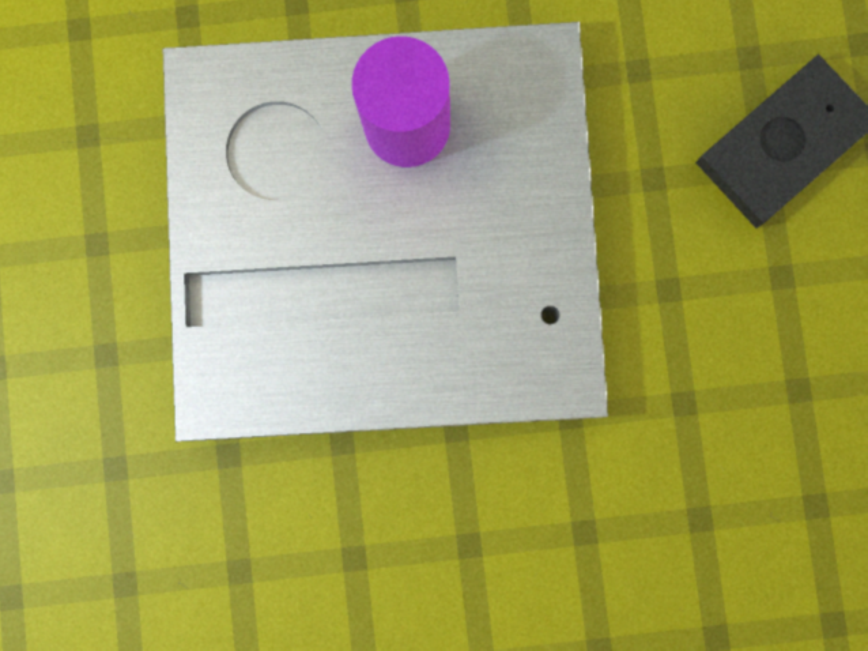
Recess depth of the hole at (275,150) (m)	0.005
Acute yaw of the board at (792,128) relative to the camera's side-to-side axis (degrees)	41
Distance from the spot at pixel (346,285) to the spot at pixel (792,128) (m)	0.228
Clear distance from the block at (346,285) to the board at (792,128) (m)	0.055
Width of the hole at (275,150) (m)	0.048
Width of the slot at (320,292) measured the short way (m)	0.026
